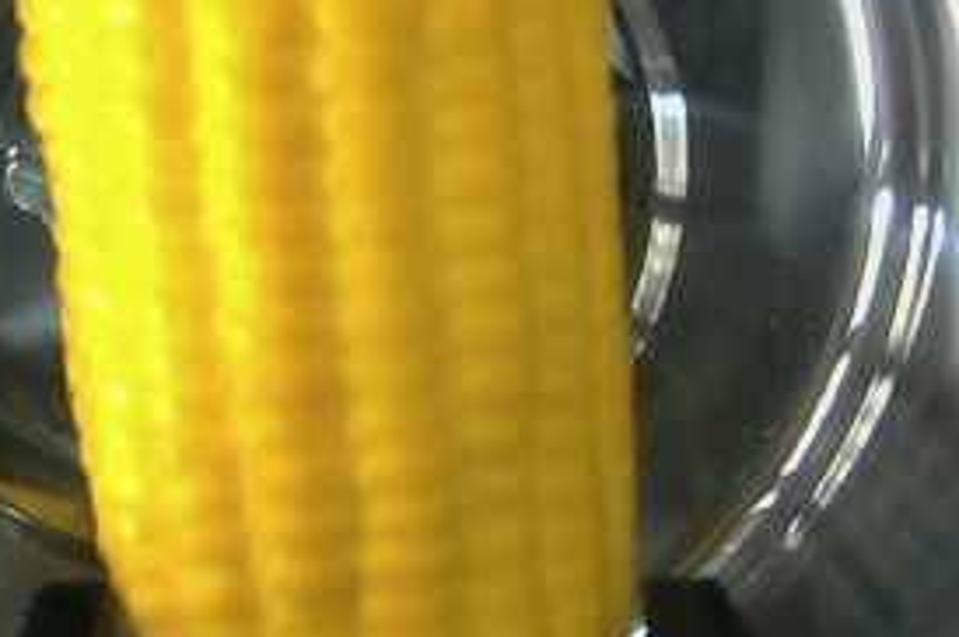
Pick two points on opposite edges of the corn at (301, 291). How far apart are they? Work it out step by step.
Actual size ≈ 5.1 cm
Endpoints: (66, 309), (617, 269)
Size in pixels = sqrt((617 - 66)^2 + (309 - 269)^2) = 552 px
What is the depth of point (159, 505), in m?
0.143
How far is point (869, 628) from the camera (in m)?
0.221
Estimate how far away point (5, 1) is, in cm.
24.1
